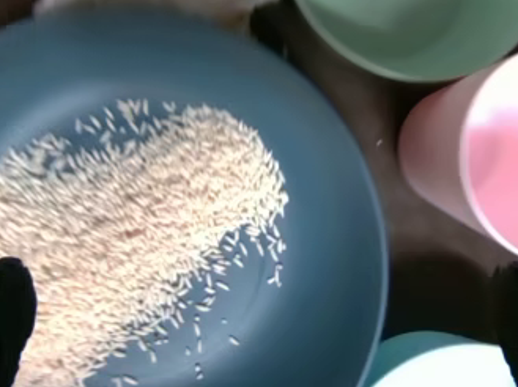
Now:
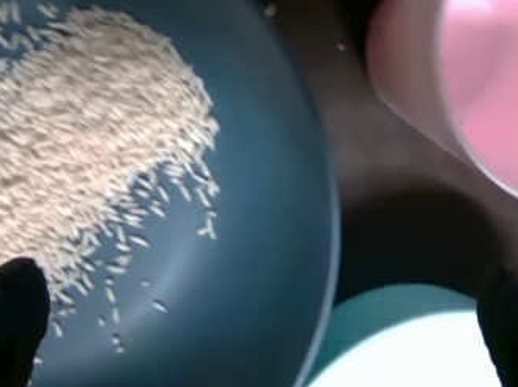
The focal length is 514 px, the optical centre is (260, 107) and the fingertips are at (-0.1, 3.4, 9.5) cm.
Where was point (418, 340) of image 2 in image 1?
[442, 365]
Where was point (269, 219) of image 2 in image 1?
[328, 270]
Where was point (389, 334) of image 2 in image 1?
[418, 360]
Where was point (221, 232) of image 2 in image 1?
[286, 281]
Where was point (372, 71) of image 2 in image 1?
[403, 161]
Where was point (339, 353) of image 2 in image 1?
[383, 373]
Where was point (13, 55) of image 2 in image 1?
[141, 138]
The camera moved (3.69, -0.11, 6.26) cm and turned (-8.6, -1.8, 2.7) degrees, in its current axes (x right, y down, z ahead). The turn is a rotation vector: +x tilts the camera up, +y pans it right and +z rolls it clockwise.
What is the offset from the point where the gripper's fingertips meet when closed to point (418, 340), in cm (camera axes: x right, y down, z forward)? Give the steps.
Match in image 1: (442, 365)
Lens distortion: small
With the camera's turn undone = (442, 365) rotated by (8.6, 1.8, -2.7) degrees = (459, 268)
Disparity in y = 268 − 340 = -72 px
Pixels from centre = 268 − 107 = 161 px
Depth = (focal length × move down − pixels from centre × move ahead) / disparity = (514 × (-0.11) − 161 × 6.26) / (-72) = (-56.54 − 1007.86) / (-72) = -1064.4 / (-72) = 14.8 cm
Right of the camera = (x − centre x) × depth / focal length = (418 − 260) × 14.8 / 514 = 4.5 cm
Down from the camera = (y − centre y) × depth / focal length = (340 − 107) × 14.8 / 514 = 6.7 cm
From the fingertips = (right, down, depth) − fingertips = (4.5, 6.7, 14.8) − (-0.1, 3.4, 9.5) = (4.6, 3.3, 5.3) cm
Between the fingers? no
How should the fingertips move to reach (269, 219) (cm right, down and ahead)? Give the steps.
Match in image 1: (328, 270)
Lens distortion: small
With the camera's turn undone = (328, 270) rotated by (8.6, 1.8, -2.7) degrees = (347, 185)
Disparity in x = 347 − 269 = 78 px
Pixels from centre = 347 − 260 = 87 px
Depth = (focal length × move right − pixels from centre × move ahead) / disparity = (514 × 3.69 − 87 × 6.26) / 78 = (1896.66 − 544.62) / 78 = 1352.04 / 78 = 17.3 cm
Right of the camera = (x − centre x) × depth / focal length = (269 − 260) × 17.3 / 514 = 0.3 cm
Down from the camera = (y − centre y) × depth / focal length = (219 − 107) × 17.3 / 514 = 3.8 cm
From the fingertips = (right, down, depth) − fingertips = (0.3, 3.8, 17.3) − (-0.1, 3.4, 9.5) = (0.4, 0.4, 7.8) cm
Between the fingers? no
